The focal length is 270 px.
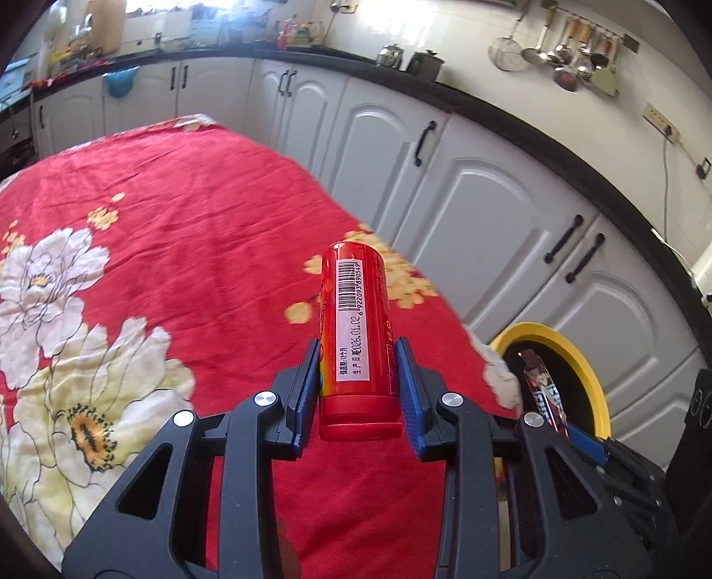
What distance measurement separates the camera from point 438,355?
185mm

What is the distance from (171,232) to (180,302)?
79mm

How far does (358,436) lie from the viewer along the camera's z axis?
88 millimetres

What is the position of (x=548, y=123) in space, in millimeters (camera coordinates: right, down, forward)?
(739, -612, 717)

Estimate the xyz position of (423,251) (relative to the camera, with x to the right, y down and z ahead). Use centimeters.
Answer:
(18.4, -8.6, 72.4)

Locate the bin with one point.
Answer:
(587, 372)

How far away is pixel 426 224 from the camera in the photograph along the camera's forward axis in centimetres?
68.9

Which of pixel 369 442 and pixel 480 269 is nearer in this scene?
pixel 369 442

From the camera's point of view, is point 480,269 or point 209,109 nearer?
point 480,269

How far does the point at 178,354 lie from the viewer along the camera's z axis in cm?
13.5

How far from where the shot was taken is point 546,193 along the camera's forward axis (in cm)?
42.9

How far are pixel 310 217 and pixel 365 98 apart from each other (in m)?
0.653

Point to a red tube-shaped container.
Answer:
(354, 329)

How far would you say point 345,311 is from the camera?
0.369 ft

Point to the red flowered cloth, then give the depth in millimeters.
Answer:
[177,214], 212 millimeters

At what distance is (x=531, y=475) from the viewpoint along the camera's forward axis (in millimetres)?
46

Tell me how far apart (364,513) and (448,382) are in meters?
0.104

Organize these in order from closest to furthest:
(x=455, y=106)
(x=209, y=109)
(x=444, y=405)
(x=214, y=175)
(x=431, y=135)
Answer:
(x=444, y=405) < (x=214, y=175) < (x=455, y=106) < (x=431, y=135) < (x=209, y=109)

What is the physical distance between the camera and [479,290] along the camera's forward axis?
0.628 meters

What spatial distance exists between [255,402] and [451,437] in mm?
59
